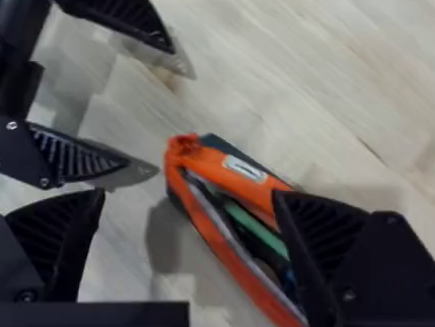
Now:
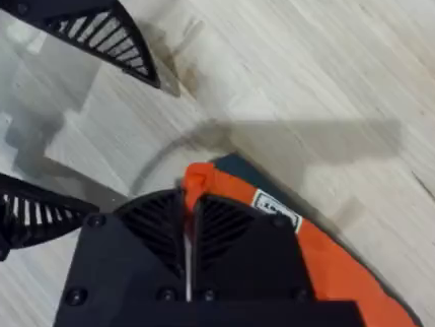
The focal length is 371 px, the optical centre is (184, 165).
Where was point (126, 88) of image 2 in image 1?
[121, 93]
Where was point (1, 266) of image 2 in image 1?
hidden
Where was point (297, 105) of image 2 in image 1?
[258, 92]
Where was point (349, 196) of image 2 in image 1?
[308, 161]
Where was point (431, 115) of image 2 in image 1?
[365, 90]
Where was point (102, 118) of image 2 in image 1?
[103, 117]
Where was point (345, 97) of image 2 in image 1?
[295, 83]
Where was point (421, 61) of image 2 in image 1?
[351, 49]
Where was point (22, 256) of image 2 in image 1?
hidden
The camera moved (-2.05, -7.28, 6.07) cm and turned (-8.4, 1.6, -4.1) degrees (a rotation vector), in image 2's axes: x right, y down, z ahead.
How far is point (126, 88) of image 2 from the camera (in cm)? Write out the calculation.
Match in image 1: (121, 93)
Lens distortion: small
With the camera's turn undone = (121, 93) rotated by (8.4, -1.6, 4.1) degrees = (115, 29)
Shift in y = 29 − 88 = -59 px
Pixels from centre = 29 − 165 = -136 px
Depth = (focal length × move down − pixels from centre × move ahead) / shift = (371 × (-7.28) − (-136) × 6.07) / (-59) = (-2700.88 − (-825.52)) / (-59) = -1875.36 / (-59) = 31.8 cm
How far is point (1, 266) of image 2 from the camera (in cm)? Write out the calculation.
Match in image 1: hidden, so can't triangulate
Depth by eye ≈ 34.0 cm
